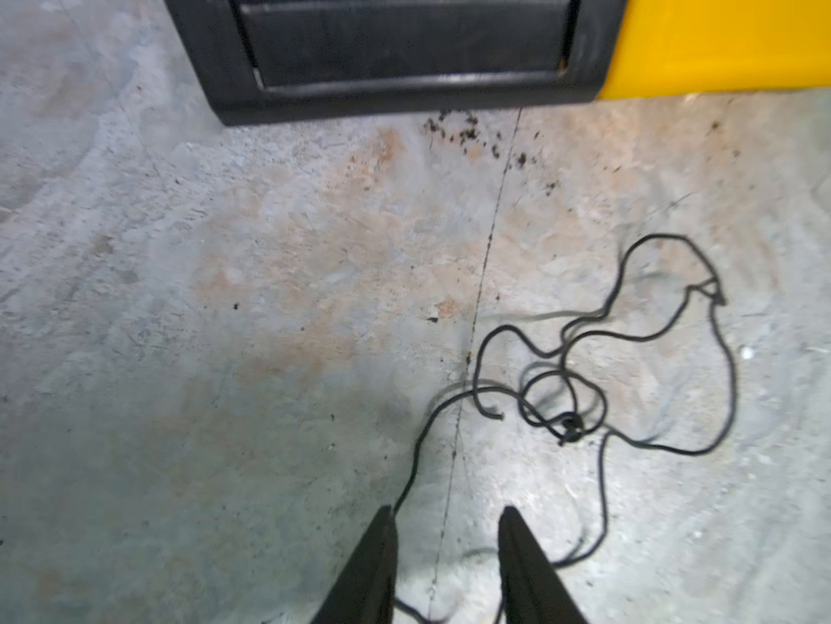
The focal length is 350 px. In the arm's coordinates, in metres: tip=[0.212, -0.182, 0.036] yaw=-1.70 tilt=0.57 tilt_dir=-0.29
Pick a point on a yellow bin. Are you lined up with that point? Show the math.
Yellow bin: at (690, 46)
Where the gripper would land: (434, 481)
Gap right in the image ≈ 0.073 m
Gap up in the image ≈ 0.126 m
Image right, in the arm's axes = (cos(yaw), sin(yaw)) = (cos(-1.70), sin(-1.70)) = (-0.129, -0.992)
Image up, in the arm's axes = (-sin(yaw), cos(yaw)) = (0.992, -0.129)
Move = gap right × image right + gap up × image up = 0.073 × (-0.129, -0.992) + 0.126 × (0.992, -0.129) = (0.116, -0.089) m
Target = tip + move = (0.212, -0.182) + (0.116, -0.089) = (0.328, -0.271) m
Length of the move = √(0.116² + (-0.089)²) = 0.146 m
Lined up (within 0.02 m)? 0.146 ≥ 0.02, so no
